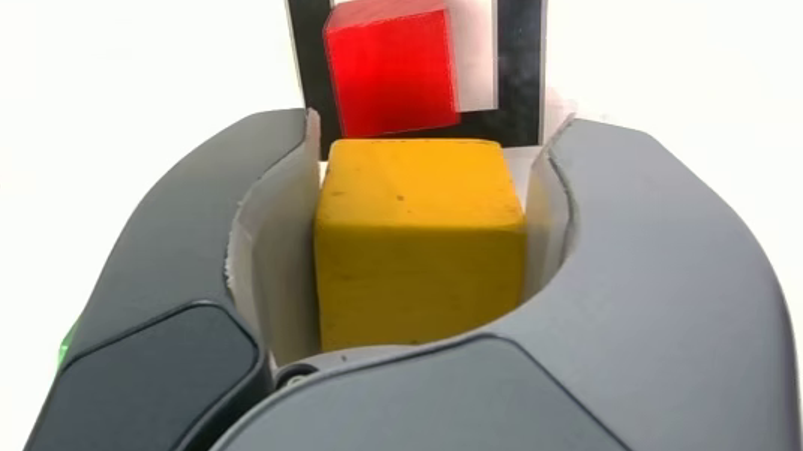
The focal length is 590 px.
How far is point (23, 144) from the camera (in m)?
0.28
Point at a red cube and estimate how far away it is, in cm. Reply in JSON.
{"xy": [388, 42], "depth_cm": 19.3}
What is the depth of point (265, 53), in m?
0.24
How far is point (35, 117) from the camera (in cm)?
27.0
